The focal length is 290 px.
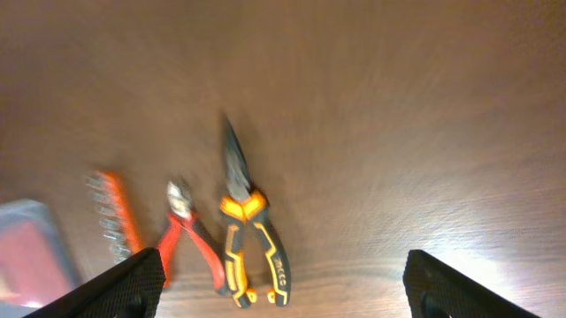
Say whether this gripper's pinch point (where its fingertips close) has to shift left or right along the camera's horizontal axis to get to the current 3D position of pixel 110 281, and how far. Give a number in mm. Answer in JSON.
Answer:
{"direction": "left", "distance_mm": 41}

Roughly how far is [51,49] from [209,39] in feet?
0.467

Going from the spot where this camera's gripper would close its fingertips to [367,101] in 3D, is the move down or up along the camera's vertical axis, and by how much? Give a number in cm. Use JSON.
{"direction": "up", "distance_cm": 7.9}

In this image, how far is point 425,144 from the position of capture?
22.6 centimetres

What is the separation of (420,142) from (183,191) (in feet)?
0.671

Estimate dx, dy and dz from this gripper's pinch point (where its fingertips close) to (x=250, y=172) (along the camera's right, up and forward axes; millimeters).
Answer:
(-25, 22, 152)

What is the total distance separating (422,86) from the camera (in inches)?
8.58

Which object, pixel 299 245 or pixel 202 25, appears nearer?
pixel 202 25

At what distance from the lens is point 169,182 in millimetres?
257

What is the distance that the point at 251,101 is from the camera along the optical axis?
0.235m

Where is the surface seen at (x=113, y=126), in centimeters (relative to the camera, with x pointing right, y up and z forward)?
(-14.8, 2.8, 25.3)

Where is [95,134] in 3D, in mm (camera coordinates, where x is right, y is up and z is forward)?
(-166, 21, 257)

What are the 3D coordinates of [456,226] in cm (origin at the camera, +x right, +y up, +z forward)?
(14.6, -5.7, 23.5)

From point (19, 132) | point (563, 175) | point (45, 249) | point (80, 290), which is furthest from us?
point (45, 249)

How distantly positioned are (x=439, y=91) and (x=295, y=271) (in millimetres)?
192

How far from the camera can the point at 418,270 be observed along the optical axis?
85mm

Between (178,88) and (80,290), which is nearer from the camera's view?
(80,290)

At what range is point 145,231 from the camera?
0.270 meters

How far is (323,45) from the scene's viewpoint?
221 millimetres

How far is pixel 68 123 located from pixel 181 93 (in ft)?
0.371

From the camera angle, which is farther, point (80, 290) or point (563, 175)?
point (563, 175)

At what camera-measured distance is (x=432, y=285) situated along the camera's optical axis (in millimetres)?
77

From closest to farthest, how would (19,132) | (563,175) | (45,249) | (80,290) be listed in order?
1. (80,290)
2. (563,175)
3. (19,132)
4. (45,249)

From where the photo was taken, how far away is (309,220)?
0.249m

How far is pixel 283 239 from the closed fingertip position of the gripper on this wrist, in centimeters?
16.5

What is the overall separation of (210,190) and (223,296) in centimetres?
10.6

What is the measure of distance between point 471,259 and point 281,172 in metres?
0.176
